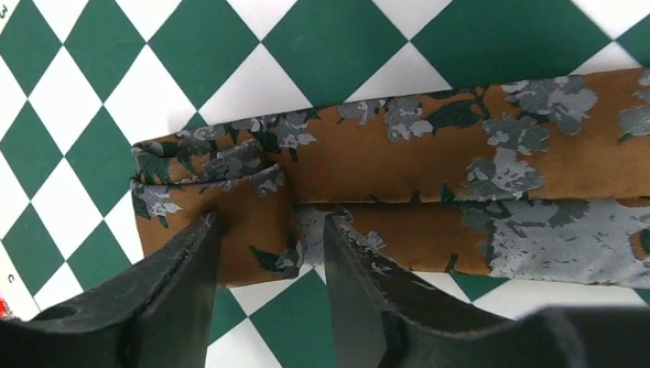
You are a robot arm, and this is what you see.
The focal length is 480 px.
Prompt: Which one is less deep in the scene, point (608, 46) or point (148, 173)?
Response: point (608, 46)

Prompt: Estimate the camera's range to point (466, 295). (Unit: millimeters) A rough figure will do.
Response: 152 millimetres

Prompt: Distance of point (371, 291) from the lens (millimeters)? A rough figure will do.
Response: 87 millimetres

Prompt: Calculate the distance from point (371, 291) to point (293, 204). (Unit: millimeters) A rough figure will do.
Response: 78 millimetres

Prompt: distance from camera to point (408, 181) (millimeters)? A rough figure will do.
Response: 142 millimetres

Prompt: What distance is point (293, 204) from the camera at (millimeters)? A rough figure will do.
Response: 162 millimetres

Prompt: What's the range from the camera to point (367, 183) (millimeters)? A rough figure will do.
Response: 147 millimetres

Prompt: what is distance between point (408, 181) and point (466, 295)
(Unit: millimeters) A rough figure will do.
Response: 42 millimetres

